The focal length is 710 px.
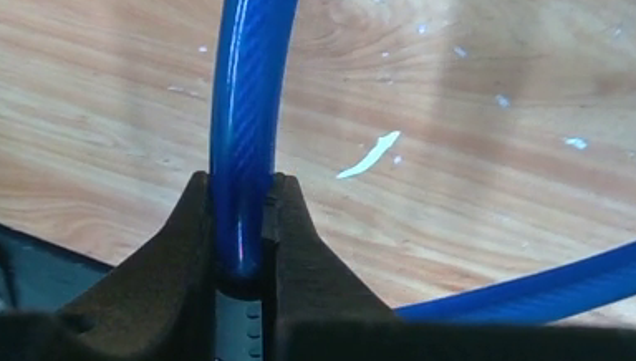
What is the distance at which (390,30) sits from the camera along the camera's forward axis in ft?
0.752

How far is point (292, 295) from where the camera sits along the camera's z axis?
8.5cm

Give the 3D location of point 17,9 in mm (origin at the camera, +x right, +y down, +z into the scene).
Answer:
(-126, -72, 286)

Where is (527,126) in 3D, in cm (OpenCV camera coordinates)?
(6.7, -1.8, 23.2)

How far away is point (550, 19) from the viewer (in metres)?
0.209

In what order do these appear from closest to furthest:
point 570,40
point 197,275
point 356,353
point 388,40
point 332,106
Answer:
point 356,353, point 197,275, point 570,40, point 388,40, point 332,106

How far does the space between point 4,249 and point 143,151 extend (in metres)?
0.140

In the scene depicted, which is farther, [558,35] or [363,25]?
[363,25]

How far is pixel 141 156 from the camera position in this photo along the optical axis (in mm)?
310

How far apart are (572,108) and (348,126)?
0.251 feet

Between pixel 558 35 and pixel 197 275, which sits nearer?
pixel 197 275

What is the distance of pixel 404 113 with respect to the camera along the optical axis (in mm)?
247

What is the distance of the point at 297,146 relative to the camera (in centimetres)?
27.3

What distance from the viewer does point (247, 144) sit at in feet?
0.401

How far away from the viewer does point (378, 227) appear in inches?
11.12

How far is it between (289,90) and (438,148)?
2.25 inches

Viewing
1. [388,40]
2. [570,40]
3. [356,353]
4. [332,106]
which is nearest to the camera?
[356,353]

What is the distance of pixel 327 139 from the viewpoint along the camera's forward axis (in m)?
0.266

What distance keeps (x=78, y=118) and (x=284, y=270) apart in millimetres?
243

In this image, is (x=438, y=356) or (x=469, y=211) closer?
(x=438, y=356)

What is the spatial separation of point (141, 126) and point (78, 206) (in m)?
0.073

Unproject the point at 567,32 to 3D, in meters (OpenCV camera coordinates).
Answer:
(0.073, -0.044, 0.209)

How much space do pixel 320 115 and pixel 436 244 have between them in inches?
2.62
